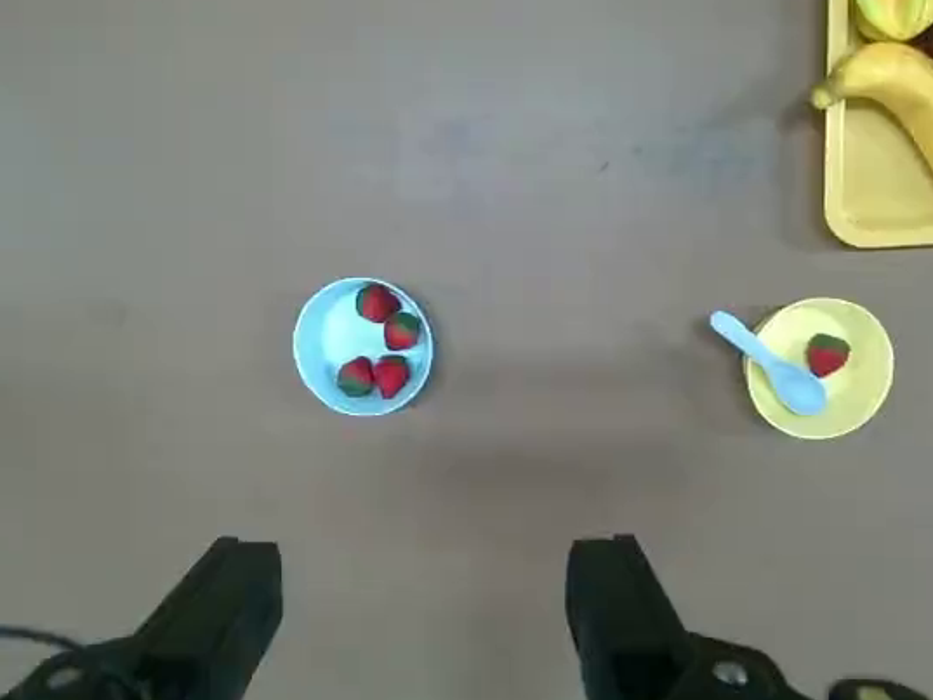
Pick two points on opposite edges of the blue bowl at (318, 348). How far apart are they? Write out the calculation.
Actual size ≈ 11.9 cm
Opposite edges: (363, 278), (363, 416)
Size in the image = 416 − 278 = 138 px
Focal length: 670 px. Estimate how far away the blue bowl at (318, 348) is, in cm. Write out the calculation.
Depth = focal length × actual size ÷ size in the image = 670 × 11.9 ÷ 138 = 57.8 cm
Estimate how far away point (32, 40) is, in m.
0.591
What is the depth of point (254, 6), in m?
0.576
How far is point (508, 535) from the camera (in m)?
0.639
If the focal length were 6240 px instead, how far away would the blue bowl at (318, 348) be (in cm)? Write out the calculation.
Depth = focal length × actual size ÷ size in the image = 6240 × 11.9 ÷ 138 = 538.1 cm
